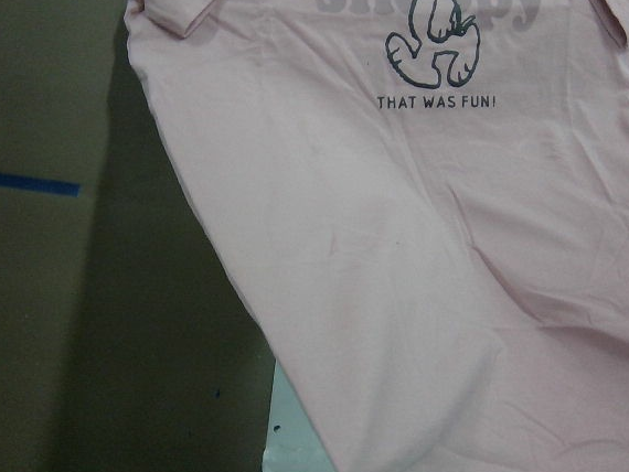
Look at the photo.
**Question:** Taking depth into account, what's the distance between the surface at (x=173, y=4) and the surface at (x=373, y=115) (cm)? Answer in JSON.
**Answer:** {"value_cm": 17.2}

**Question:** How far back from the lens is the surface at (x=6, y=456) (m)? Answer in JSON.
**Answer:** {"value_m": 0.410}

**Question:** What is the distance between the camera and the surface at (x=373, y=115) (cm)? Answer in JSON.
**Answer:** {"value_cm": 41.6}

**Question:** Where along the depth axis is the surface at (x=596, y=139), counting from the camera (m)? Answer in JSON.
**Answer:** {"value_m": 0.457}

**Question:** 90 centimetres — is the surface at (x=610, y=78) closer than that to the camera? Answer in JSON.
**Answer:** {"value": true}

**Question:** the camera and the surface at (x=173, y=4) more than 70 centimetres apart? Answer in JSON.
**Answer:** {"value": false}

